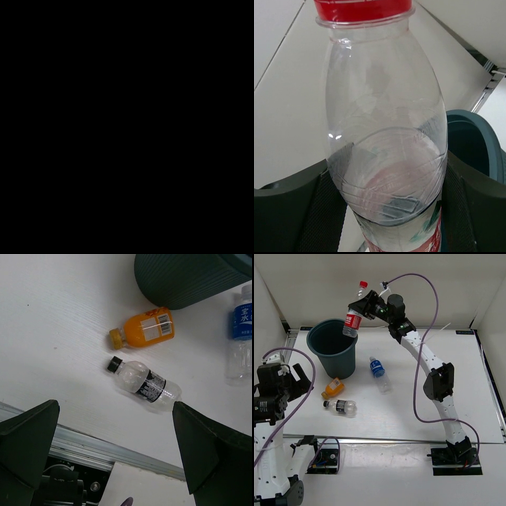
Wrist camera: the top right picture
[request] Should the hand be moved left or right to match up with the bin at (475,143)?
[reply] Right
[request] From where this photo was taken, how far away is the bin at (475,143)? In cm, please.
[reply] 33.0 centimeters
